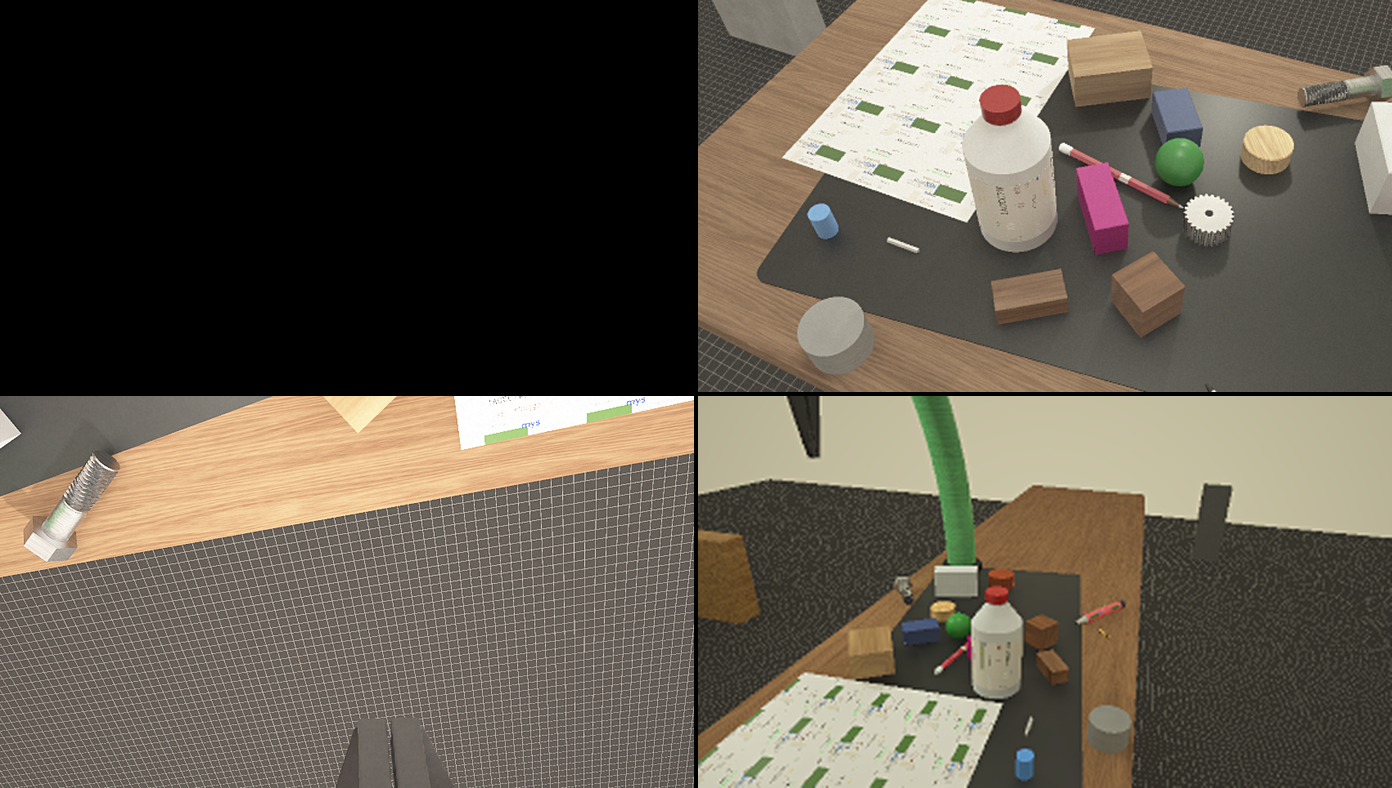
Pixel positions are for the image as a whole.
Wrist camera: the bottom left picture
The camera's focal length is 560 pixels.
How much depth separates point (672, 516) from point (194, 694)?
0.26 meters
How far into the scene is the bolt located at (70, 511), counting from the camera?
0.39 meters
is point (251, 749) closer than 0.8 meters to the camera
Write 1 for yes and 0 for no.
0
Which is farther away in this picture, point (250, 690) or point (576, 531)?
Point (250, 690)
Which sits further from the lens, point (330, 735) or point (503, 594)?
Point (330, 735)
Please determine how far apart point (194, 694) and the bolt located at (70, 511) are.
1.20 meters
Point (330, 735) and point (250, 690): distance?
0.26 meters
